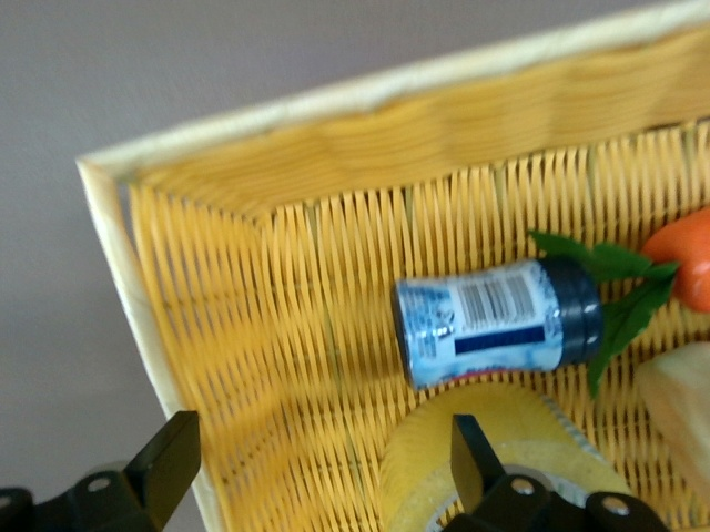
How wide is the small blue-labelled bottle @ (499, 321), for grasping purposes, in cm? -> Side to side, the width of the small blue-labelled bottle @ (499, 321) is about 4.1 centimeters.
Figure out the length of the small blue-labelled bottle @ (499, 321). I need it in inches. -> End to end, the small blue-labelled bottle @ (499, 321) spans about 3.0 inches.
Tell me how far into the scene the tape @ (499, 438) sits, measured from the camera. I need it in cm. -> The tape @ (499, 438) has a depth from the camera of 17.4 centimeters.
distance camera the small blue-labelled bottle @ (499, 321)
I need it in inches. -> The small blue-labelled bottle @ (499, 321) lies at roughly 6.4 inches from the camera.
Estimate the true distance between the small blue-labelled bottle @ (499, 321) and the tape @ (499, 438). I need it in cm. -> The small blue-labelled bottle @ (499, 321) and the tape @ (499, 438) sit about 5.1 centimeters from each other.
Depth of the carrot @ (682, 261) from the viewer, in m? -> The carrot @ (682, 261) sits 0.173 meters from the camera.
